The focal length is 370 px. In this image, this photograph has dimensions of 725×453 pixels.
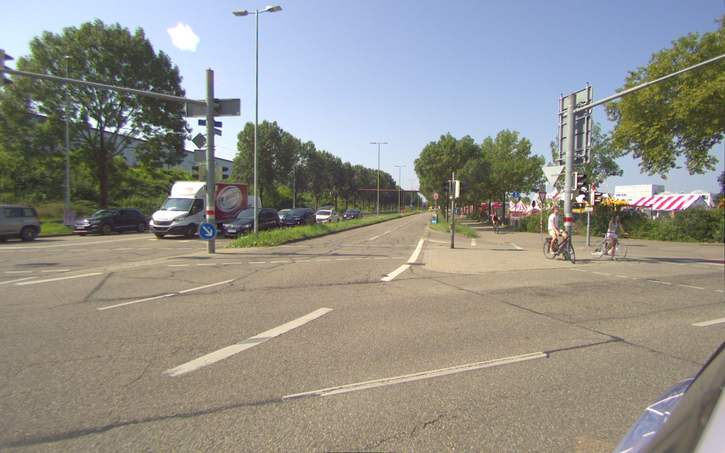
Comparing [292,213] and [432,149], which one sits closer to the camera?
[292,213]

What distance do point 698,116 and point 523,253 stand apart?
17.3 meters

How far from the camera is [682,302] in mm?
6772

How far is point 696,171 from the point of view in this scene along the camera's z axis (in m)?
24.1

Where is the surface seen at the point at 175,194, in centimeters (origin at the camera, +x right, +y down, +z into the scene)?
(-978, -143, 2011)

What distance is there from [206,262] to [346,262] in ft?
13.4

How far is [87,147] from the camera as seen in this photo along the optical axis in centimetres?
2582

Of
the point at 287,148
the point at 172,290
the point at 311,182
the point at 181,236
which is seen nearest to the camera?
the point at 172,290

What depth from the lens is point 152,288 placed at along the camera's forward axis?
7.32 metres

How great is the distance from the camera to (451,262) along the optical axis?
39.4ft

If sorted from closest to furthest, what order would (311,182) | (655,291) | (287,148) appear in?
(655,291), (287,148), (311,182)

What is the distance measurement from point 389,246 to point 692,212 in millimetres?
20522

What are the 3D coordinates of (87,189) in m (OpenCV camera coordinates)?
(-22.49, -2.60, 31.19)

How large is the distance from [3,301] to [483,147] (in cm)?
3313

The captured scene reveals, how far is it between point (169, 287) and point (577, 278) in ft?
31.1

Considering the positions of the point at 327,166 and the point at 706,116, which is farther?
the point at 327,166

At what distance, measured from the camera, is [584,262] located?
40.7 ft

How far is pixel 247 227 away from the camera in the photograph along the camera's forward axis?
19.8m

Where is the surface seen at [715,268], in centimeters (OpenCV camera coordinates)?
(1076, 136, 1127)

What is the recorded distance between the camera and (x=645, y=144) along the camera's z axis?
2650cm

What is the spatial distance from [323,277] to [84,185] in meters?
31.8

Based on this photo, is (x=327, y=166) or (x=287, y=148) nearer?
(x=287, y=148)

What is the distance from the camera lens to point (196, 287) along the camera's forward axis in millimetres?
7505
